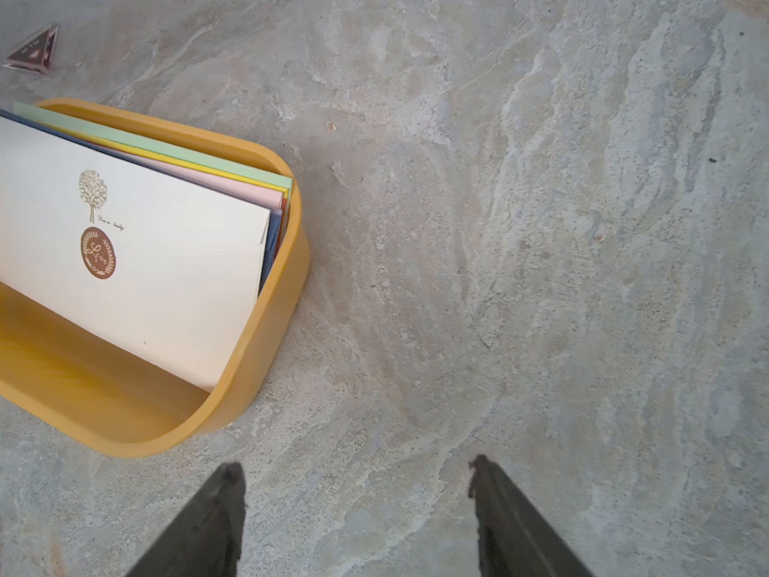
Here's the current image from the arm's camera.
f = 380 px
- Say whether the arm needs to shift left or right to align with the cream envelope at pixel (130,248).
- left
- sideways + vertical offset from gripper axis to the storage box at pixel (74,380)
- 17.9 cm to the left; 8.3 cm down
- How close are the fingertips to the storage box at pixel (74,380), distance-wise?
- approx. 23.1 cm
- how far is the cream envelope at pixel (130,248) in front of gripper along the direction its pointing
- approx. 13.9 cm
